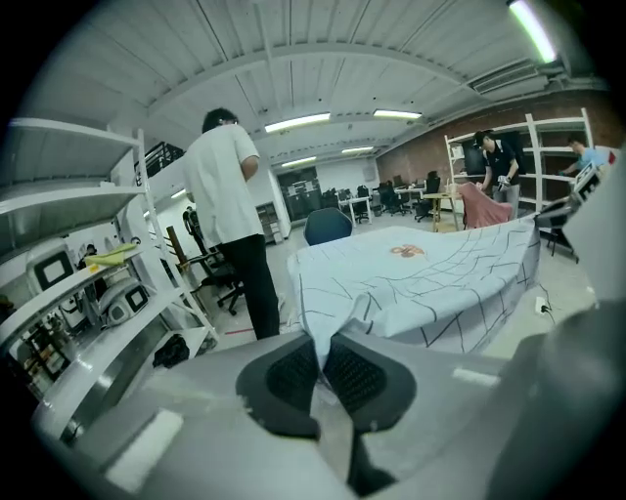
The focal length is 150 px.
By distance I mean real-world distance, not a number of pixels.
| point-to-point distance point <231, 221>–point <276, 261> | 2.3m |
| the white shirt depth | 0.7m |
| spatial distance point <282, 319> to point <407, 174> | 6.0m |
